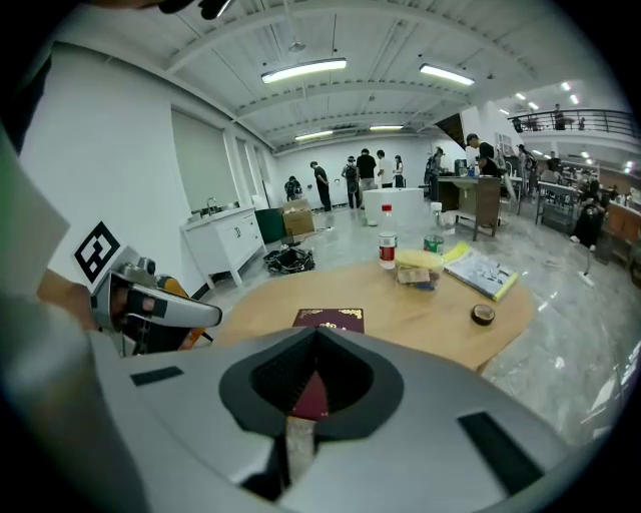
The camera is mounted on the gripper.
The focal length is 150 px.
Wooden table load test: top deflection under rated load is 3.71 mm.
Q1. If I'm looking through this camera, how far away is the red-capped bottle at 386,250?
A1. 19.1 in

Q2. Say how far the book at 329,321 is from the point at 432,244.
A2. 14.4 in

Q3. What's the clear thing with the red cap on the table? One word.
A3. Bottle

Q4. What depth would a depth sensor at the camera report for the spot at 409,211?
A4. 90.2 in

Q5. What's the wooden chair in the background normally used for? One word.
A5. Sitting

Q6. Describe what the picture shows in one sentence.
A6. A fisheye view past a grey and black gripper shows a round-edged wooden table with several items on it, in a bright white workspace with people in the background.

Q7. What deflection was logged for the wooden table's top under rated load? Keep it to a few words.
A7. 3.71 mm

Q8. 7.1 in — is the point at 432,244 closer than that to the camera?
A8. no

